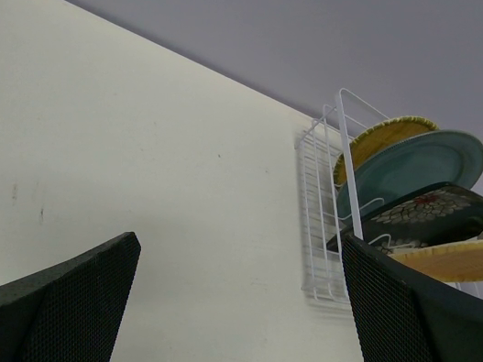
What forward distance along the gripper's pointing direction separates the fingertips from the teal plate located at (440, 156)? 28.3 cm
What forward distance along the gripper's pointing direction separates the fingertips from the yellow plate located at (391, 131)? 32.4 cm
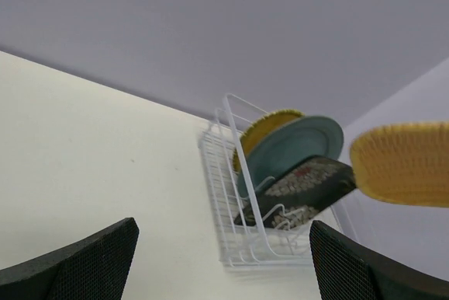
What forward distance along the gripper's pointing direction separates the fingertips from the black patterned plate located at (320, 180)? 25.5 cm
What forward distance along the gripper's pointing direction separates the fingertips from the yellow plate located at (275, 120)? 36.6 cm
